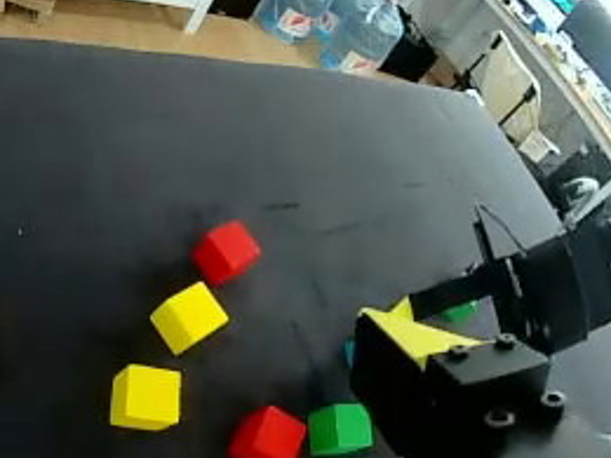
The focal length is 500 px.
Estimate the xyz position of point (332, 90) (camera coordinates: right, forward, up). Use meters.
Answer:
(0.037, 0.598, 0.169)

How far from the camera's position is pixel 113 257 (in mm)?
305

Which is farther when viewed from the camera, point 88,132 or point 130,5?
point 130,5

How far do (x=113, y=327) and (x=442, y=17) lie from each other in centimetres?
345.2

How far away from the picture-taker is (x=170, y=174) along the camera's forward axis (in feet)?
1.22

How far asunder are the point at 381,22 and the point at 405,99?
4.999ft

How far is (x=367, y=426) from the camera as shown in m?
0.32

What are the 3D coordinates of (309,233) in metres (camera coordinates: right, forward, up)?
(0.003, 0.431, -0.004)

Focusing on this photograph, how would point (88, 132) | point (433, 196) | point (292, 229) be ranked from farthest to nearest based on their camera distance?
point (433, 196), point (292, 229), point (88, 132)

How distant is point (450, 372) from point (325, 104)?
51.7cm

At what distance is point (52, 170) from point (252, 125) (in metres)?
0.21

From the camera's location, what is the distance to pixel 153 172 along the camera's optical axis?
36.2 centimetres

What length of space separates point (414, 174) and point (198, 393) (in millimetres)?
400

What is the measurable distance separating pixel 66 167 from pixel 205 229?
0.11m

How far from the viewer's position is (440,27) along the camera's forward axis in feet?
10.64

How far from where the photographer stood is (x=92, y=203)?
31.5 cm

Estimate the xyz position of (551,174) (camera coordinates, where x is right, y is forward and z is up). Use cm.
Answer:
(129.5, 235.0, 21.1)

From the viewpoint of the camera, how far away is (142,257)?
0.32m

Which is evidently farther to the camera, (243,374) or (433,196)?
(433,196)

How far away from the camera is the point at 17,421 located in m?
0.22

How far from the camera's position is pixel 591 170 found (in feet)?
7.37

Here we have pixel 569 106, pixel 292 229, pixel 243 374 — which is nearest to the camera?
pixel 243 374

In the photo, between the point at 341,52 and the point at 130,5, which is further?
the point at 341,52
